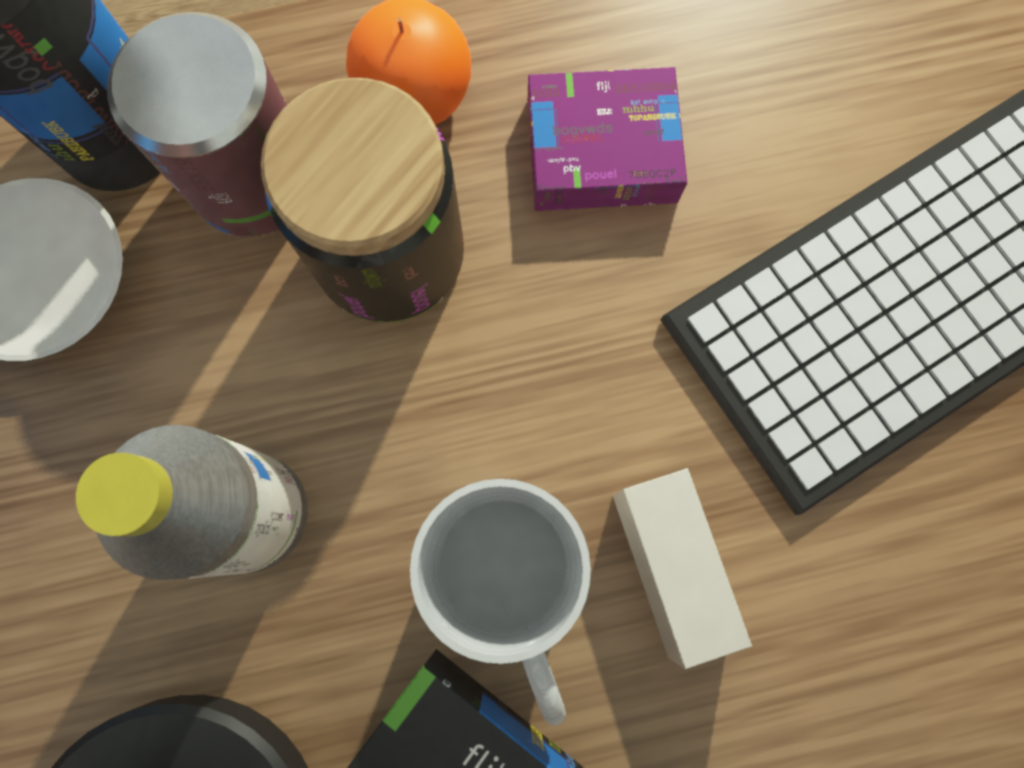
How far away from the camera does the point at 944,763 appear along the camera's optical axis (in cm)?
43.9

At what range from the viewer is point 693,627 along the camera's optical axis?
1.338 feet

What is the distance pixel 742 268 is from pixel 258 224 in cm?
27.2

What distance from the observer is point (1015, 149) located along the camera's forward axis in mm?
489

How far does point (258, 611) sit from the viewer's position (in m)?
0.453

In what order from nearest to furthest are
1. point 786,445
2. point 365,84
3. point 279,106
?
point 365,84
point 279,106
point 786,445

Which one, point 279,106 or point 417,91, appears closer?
point 279,106

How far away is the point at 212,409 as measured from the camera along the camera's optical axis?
0.474 metres

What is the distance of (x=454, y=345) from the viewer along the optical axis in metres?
0.481

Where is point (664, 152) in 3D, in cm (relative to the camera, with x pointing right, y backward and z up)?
(8.5, -47.2, 12.9)

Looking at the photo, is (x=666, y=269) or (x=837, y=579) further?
(x=666, y=269)

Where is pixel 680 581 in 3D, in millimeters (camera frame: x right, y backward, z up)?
(82, -412, -96)

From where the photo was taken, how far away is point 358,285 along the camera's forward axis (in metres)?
0.412

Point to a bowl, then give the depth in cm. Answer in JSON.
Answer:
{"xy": [53, 266], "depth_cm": 48.6}

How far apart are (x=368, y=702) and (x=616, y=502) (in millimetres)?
167

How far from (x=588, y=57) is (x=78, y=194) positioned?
0.306m

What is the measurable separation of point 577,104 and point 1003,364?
27.5 cm

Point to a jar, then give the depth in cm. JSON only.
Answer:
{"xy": [366, 197], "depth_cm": 37.1}

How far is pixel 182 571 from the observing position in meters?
0.346
